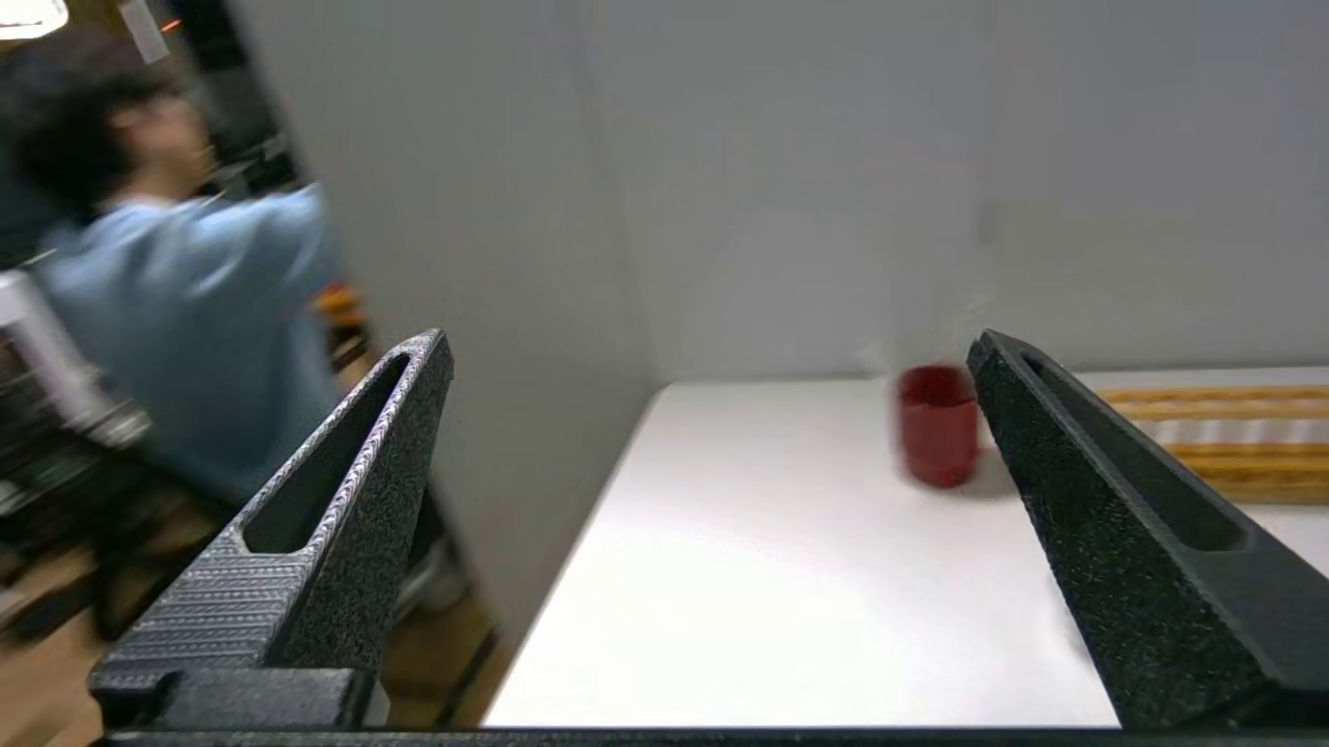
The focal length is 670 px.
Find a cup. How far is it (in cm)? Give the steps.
Location: (937, 423)
Edges: (935, 366), (941, 489)
Apparent span = sqrt((941 - 935)^2 + (489 - 366)^2) = 123 px
Physical span ≈ 11.2 cm
Depth = focal length * physical span / apparent span = 670 * 11.2 / 123 = 61.0 cm
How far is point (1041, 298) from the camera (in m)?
0.705
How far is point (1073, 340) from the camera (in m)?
0.718
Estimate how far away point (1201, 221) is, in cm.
62.9
